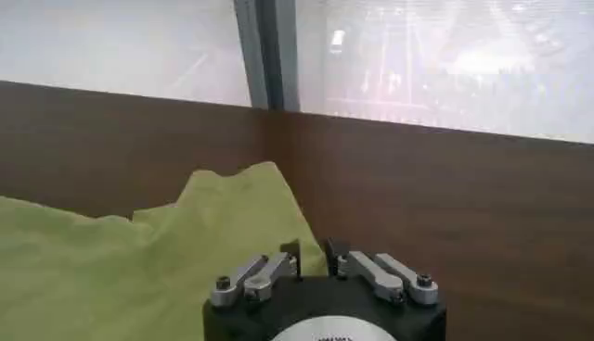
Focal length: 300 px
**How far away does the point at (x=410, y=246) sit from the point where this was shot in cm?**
Seen from the camera, the point at (x=410, y=246) lies at a depth of 23.6 centimetres.

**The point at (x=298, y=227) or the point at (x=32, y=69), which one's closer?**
Comparing how far the point at (x=32, y=69) and the point at (x=298, y=227) are from the camera, the nearer is the point at (x=298, y=227).

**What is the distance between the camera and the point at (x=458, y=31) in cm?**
Along the camera's viewing axis, the point at (x=458, y=31) is 40.8 centimetres out.

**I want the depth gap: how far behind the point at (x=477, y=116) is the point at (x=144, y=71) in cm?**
Behind the point at (x=477, y=116), at a greater camera distance, sits the point at (x=144, y=71), by 12.0 centimetres.

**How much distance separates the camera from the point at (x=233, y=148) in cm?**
The z-distance from the camera to the point at (x=233, y=148) is 34.4 centimetres.

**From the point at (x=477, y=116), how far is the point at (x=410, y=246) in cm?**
The direct distance between the point at (x=477, y=116) and the point at (x=410, y=246) works out to 33.2 centimetres.

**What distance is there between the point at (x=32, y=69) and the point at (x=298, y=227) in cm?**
The distance of the point at (x=32, y=69) from the point at (x=298, y=227) is about 72.2 centimetres.

